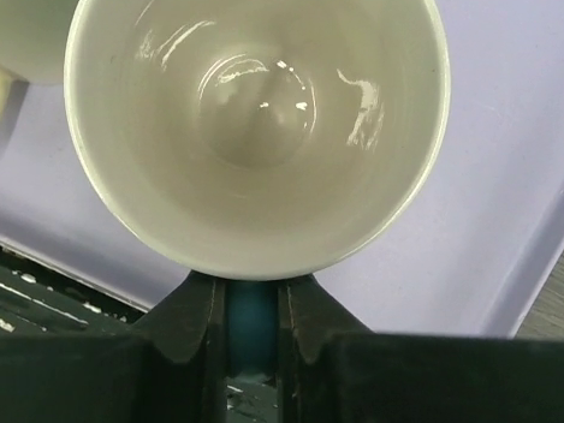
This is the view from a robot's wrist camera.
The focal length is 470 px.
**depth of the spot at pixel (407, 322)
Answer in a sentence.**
The spot at pixel (407, 322) appears at a camera distance of 22 cm.

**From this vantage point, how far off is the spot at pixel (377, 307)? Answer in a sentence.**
The camera's distance to the spot at pixel (377, 307) comes out to 22 cm.

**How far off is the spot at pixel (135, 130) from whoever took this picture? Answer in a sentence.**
Seen from the camera, the spot at pixel (135, 130) lies at a depth of 12 cm.

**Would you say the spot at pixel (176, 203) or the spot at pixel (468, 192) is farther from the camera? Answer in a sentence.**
Looking at the spot at pixel (176, 203) and the spot at pixel (468, 192), the one further back is the spot at pixel (468, 192).

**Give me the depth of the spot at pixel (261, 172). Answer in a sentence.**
As far as I can tell, the spot at pixel (261, 172) is 15 cm from the camera.

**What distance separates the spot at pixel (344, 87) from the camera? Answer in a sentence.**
Along the camera's viewing axis, the spot at pixel (344, 87) is 13 cm out.

